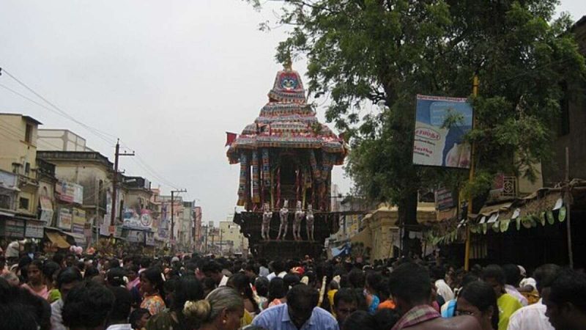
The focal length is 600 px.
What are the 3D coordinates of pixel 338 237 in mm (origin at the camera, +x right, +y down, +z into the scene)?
(5178, 8160, 67500)

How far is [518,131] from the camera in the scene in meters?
13.2

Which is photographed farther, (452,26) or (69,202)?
(69,202)

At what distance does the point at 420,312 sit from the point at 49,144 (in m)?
53.6

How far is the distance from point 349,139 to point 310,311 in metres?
11.9

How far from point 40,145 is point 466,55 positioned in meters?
44.4

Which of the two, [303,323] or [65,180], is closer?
[303,323]

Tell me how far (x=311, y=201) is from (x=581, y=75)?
22.3 m

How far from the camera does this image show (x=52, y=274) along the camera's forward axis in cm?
748

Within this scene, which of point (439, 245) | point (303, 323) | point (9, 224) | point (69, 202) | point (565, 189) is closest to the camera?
point (303, 323)

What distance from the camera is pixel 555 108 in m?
14.7

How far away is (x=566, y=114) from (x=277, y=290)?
13.1 metres

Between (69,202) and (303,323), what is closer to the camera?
(303,323)

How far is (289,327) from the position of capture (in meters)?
5.21

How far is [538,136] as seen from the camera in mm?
13250

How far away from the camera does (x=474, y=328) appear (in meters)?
3.04

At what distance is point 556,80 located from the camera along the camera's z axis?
47.8 ft

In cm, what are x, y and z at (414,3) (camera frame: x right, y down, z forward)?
(321, -426, 1573)

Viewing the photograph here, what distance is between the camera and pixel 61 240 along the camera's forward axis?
37.1 metres

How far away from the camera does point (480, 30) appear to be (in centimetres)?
1566

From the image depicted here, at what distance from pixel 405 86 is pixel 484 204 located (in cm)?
384

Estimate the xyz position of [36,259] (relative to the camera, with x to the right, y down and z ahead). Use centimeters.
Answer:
(-353, 131, 823)

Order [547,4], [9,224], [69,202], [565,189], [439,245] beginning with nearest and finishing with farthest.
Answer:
1. [565,189]
2. [547,4]
3. [439,245]
4. [9,224]
5. [69,202]
